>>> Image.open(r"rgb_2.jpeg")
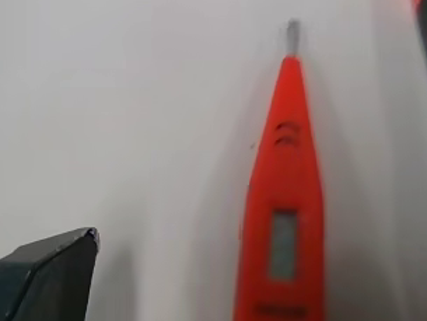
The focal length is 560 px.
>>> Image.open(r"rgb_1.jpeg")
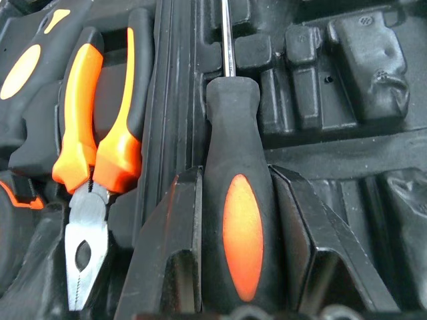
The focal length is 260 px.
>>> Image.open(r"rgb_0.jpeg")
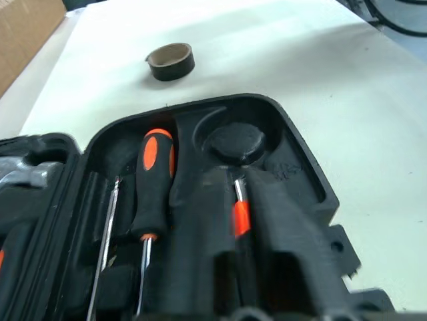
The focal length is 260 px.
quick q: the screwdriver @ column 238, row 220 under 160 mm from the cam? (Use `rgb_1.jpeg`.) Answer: Yes
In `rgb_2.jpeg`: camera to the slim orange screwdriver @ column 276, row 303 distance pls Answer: The slim orange screwdriver @ column 276, row 303 sits about 96 mm away.
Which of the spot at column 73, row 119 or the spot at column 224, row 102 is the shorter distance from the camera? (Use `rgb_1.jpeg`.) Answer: The spot at column 224, row 102 is the nearer one.
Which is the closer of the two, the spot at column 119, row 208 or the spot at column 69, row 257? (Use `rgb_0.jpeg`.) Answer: Closer: the spot at column 69, row 257
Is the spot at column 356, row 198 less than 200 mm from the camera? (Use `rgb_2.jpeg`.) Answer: Yes
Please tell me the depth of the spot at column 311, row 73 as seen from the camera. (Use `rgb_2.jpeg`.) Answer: That's 141 mm.
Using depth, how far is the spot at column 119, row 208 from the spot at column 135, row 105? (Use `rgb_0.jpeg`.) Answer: Approximately 134 mm.
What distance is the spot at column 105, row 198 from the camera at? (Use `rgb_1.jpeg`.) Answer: Depth: 105 mm.
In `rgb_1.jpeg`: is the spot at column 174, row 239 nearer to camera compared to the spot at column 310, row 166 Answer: Yes
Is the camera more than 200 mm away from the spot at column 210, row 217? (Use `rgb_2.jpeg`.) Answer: No
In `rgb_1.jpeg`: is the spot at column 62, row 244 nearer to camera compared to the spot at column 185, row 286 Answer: No
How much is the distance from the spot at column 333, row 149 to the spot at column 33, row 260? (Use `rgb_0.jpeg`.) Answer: Around 185 mm, point to point.
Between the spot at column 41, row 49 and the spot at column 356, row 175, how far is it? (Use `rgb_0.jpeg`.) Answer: Looks like 480 mm.
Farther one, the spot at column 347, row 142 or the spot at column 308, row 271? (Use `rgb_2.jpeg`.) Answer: The spot at column 347, row 142 is deeper.
